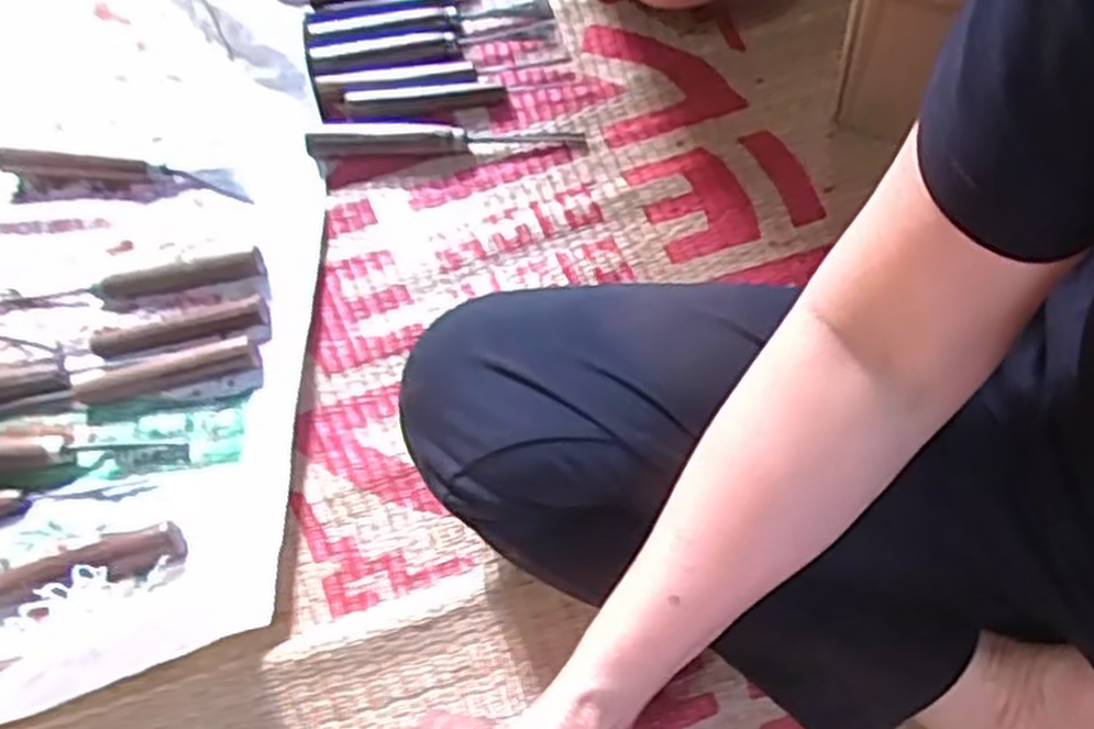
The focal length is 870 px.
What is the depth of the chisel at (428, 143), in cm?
60.4
